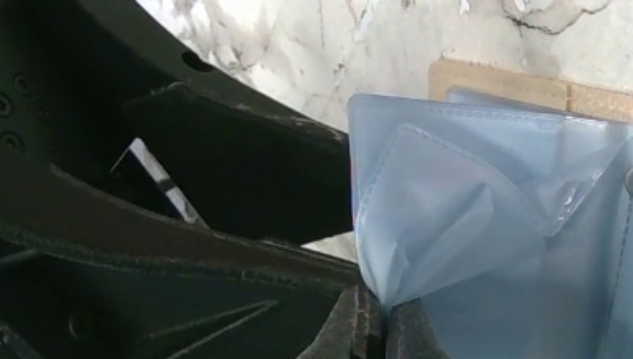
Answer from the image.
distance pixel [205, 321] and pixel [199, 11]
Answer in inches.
approx. 12.0 inches
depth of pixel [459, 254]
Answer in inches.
approx. 5.3 inches
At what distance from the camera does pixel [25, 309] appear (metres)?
approx. 0.155 metres
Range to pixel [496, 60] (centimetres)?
approx. 17.1 centimetres
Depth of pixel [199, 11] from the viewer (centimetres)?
approx. 43.2 centimetres
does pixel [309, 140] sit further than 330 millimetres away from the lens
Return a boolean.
false
